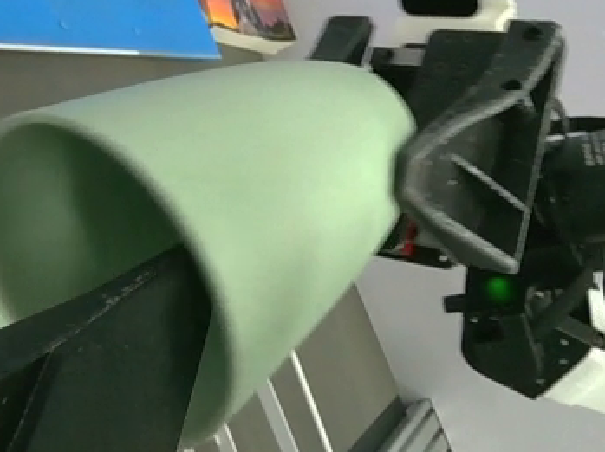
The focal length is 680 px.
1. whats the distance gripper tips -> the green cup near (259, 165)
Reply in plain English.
Distance from the claw tips to the green cup near (259, 165) is estimated at 3.7 cm.
